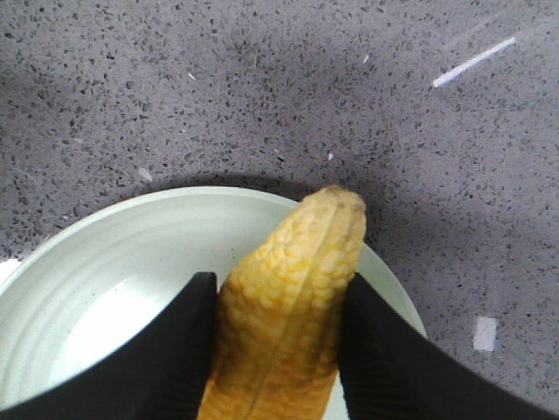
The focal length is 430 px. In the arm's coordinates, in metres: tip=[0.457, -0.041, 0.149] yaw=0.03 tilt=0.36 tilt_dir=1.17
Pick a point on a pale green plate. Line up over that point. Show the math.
Pale green plate: pixel (100, 280)
Spot straight below the gripper: (280, 303)
Error right in the picture ~ -0.064 m
Error up in the picture ~ -0.011 m (measured parallel to the ground, though from here the point appears above the landing spot)
Picture right, in the arm's axes = (cos(yaw), sin(yaw)) = (cos(0.03), sin(0.03)) = (1.000, 0.030)
Picture up, in the arm's axes = (-sin(yaw), cos(yaw)) = (-0.030, 1.000)
Move = error right * picture right + error up * picture up = -0.064 * (1.000, 0.030) + (-0.011) * (-0.030, 1.000) = (-0.064, -0.013) m
Target = tip + move = (0.457, -0.041) + (-0.064, -0.013) = (0.393, -0.054) m
Length of the move = sqrt((-0.064)**2 + (-0.013)**2) = 0.065 m
Lined up to begin with (within 0.02 m)? 0.065 >= 0.02, so no
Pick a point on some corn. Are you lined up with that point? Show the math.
Corn: pixel (274, 369)
Spot straight below the gripper: (280, 303)
Error right in the picture ~ -0.004 m
Error up in the picture ~ -0.012 m
Picture right, in the arm's axes = (cos(yaw), sin(yaw)) = (cos(0.03), sin(0.03)) = (1.000, 0.030)
Picture up, in the arm's axes = (-sin(yaw), cos(yaw)) = (-0.030, 1.000)
Move = error right * picture right + error up * picture up = -0.004 * (1.000, 0.030) + (-0.012) * (-0.030, 1.000) = (-0.004, -0.012) m
Target = tip + move = (0.457, -0.041) + (-0.004, -0.012) = (0.453, -0.053) m
Length of the move = sqrt((-0.004)**2 + (-0.012)**2) = 0.013 m
Lined up (within 0.02 m)? 0.013 < 0.02, so yes
